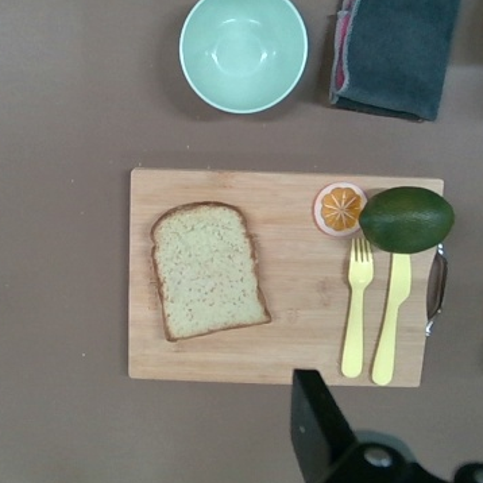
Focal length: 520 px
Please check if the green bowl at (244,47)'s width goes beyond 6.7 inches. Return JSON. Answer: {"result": false}
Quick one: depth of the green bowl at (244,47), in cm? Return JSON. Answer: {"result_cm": 52.6}
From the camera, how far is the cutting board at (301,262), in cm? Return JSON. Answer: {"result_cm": 56.2}
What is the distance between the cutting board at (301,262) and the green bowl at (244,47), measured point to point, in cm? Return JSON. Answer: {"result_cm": 23.3}
